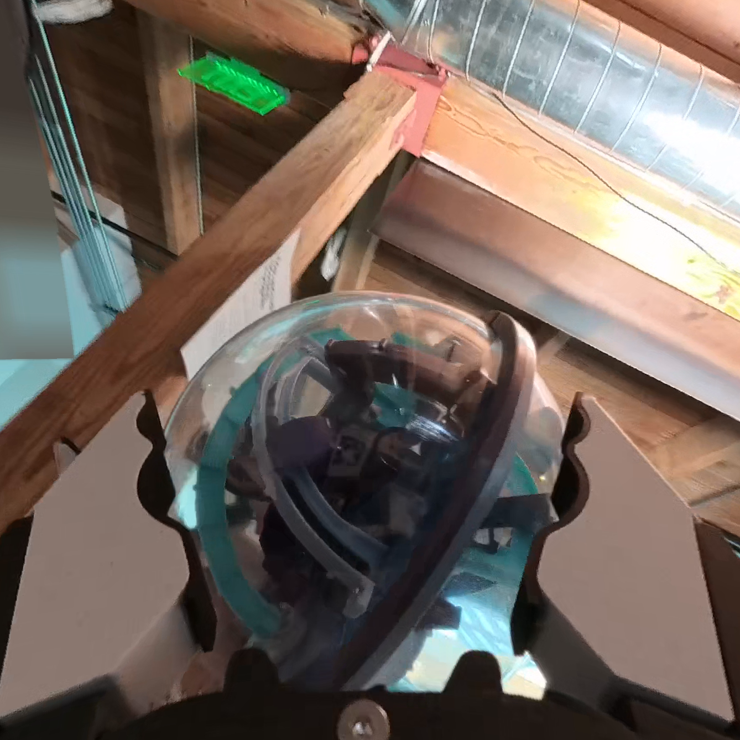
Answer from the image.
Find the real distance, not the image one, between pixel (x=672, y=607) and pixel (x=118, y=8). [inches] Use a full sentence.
The real-world distance between pixel (x=672, y=607) and pixel (x=118, y=8) is approximately 131.5 inches.
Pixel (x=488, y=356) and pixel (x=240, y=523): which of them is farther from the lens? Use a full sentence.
Comparing how far pixel (x=488, y=356) and pixel (x=240, y=523) are from the camera, the farther is pixel (x=488, y=356).
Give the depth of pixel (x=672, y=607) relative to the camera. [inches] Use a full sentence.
From the viewpoint of this photo, pixel (x=672, y=607) is 2.5 inches away.
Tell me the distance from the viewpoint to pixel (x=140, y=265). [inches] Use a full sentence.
The camera sees pixel (x=140, y=265) at a depth of 159.2 inches.
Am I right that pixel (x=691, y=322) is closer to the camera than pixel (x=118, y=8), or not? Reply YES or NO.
YES
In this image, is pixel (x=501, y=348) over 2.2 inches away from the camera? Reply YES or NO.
YES
